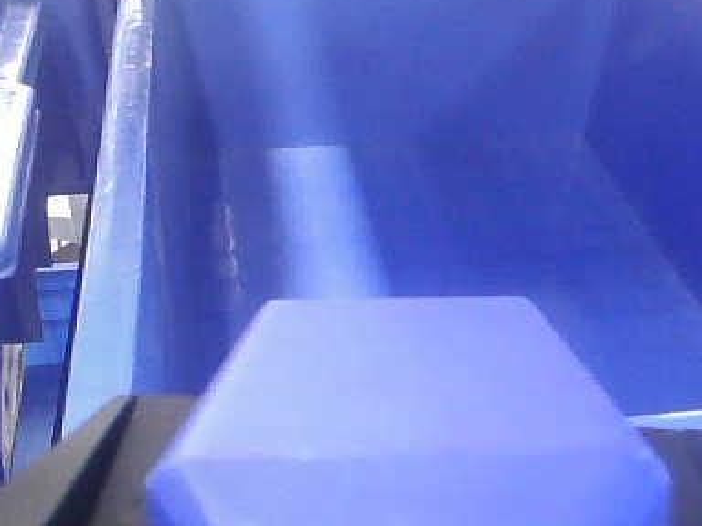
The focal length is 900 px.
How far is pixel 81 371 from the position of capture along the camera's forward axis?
25.7 cm

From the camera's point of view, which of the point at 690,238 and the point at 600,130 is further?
the point at 600,130

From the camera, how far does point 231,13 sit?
61.7 centimetres

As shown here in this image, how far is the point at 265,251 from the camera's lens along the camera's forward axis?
582 mm

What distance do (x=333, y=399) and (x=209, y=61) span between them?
57.8 cm

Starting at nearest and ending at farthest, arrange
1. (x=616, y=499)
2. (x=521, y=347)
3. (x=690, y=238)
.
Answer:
(x=616, y=499), (x=521, y=347), (x=690, y=238)

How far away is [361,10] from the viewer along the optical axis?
632 millimetres

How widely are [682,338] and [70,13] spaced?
389mm

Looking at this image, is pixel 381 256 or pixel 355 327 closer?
pixel 355 327

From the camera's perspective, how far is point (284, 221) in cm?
60.8

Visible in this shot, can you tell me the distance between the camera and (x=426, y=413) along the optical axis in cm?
8.0

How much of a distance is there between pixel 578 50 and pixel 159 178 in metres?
0.391

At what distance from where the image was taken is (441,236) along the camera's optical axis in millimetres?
606

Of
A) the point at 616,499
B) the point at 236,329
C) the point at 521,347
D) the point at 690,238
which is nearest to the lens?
the point at 616,499

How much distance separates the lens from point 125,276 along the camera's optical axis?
295 millimetres

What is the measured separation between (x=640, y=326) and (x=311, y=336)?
47.0cm

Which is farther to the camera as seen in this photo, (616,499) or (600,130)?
(600,130)

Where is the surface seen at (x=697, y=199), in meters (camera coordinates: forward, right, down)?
(0.550, 0.211, -0.038)

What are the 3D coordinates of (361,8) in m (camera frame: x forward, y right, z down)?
(0.631, 0.007, -0.175)

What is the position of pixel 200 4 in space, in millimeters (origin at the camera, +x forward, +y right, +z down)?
(609, -99, -170)

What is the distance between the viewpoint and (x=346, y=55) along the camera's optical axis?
0.649m

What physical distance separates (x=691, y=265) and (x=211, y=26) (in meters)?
0.349

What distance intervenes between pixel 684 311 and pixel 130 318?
14.79 inches
